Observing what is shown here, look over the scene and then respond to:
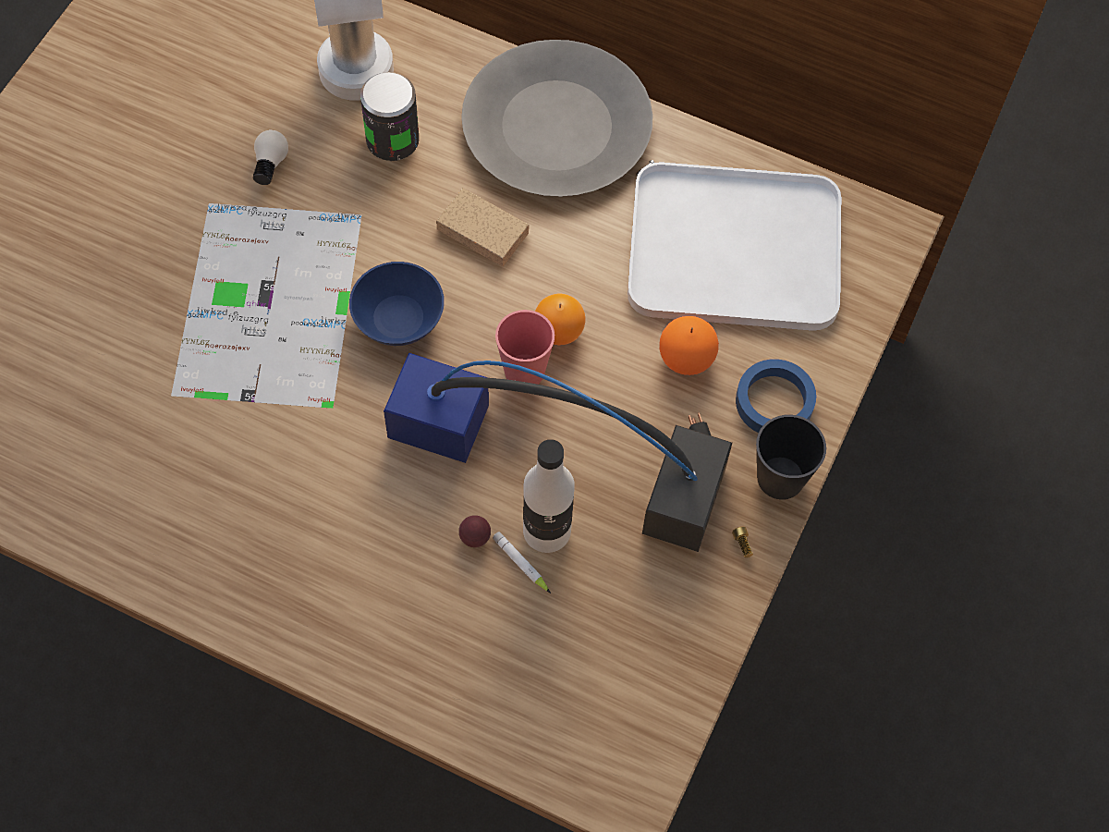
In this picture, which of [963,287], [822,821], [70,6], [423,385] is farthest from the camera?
[963,287]

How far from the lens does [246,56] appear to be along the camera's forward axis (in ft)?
8.147

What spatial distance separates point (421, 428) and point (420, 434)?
0.060 ft

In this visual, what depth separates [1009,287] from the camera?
10.665 ft

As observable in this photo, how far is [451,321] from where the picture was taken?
7.536 feet

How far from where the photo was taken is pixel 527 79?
2.467 meters

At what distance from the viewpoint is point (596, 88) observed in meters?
2.464

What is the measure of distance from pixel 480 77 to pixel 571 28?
45.6 centimetres

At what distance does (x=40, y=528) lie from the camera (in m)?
2.153

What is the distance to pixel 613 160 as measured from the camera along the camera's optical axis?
240.3 cm

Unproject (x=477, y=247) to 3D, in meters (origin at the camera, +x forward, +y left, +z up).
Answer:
(2.332, 0.104, 0.227)

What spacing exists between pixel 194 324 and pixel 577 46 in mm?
677

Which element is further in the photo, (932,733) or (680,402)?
(932,733)

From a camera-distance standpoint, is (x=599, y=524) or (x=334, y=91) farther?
(x=334, y=91)

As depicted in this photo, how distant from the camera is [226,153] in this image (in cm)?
240.8

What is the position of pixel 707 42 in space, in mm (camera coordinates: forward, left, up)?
(2728, -241, 587)

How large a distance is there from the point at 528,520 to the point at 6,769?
1198mm

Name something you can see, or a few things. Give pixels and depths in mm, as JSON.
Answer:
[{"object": "bulb", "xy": [269, 154], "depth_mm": 2363}, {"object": "plate", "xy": [556, 117], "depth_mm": 2442}]
